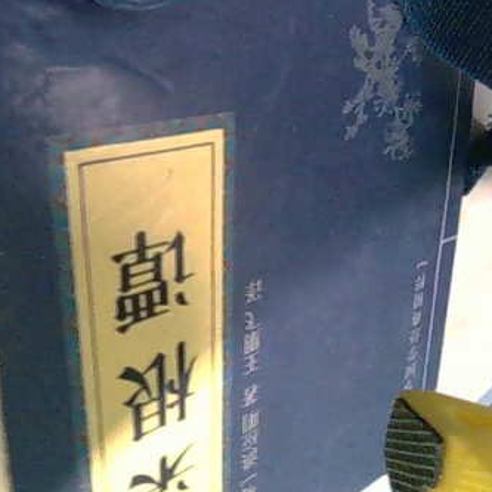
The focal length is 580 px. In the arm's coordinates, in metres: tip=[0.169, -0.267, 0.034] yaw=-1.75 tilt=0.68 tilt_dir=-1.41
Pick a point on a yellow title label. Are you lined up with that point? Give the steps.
Yellow title label: at (149, 333)
Going straight down, the gripper lands at: (136, 381)
Gap right in the image ≈ 0.003 m
Gap up in the image ≈ 0.009 m
Image right, in the arm's axes = (cos(yaw), sin(yaw)) = (cos(-1.75), sin(-1.75)) = (-0.178, -0.984)
Image up, in the arm's axes = (-sin(yaw), cos(yaw)) = (0.984, -0.178)
Move = gap right × image right + gap up × image up = 0.003 × (-0.178, -0.984) + 0.009 × (0.984, -0.178) = (0.008, -0.005) m
Target = tip + move = (0.169, -0.267) + (0.008, -0.005) = (0.177, -0.272) m
Distance to move = √(0.008² + (-0.005)²) = 0.009 m
Lined up (within 0.02 m)? 0.009 < 0.02, so yes
